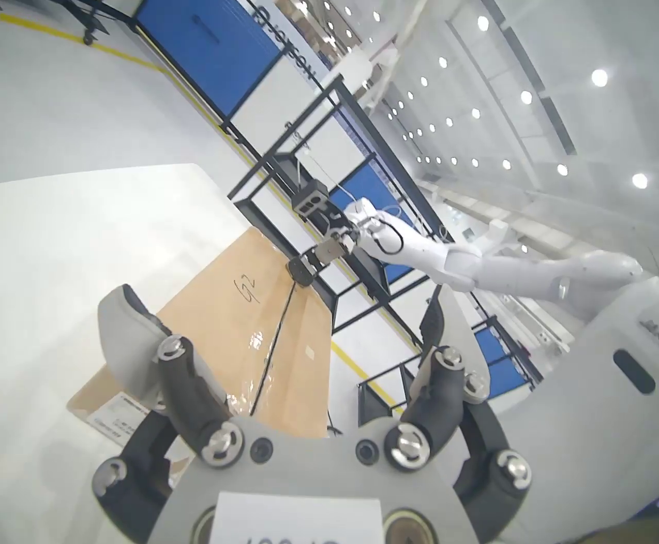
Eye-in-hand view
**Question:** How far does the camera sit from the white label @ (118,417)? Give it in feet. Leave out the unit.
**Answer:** 0.7

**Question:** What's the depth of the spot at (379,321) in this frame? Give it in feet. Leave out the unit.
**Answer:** 10.5

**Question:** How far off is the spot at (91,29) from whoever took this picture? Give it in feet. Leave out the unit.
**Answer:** 5.2

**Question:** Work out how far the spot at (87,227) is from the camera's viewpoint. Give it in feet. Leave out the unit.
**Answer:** 1.1

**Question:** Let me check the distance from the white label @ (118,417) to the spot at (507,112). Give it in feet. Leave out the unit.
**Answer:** 20.1

